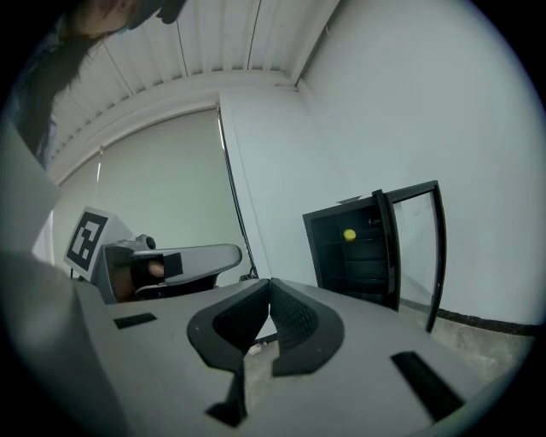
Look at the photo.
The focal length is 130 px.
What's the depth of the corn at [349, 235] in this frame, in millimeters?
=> 534
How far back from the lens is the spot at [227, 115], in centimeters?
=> 103.0
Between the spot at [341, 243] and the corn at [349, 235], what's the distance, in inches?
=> 11.8
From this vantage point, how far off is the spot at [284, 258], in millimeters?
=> 997
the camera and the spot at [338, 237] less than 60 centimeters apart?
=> no
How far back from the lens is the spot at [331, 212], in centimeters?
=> 54.3
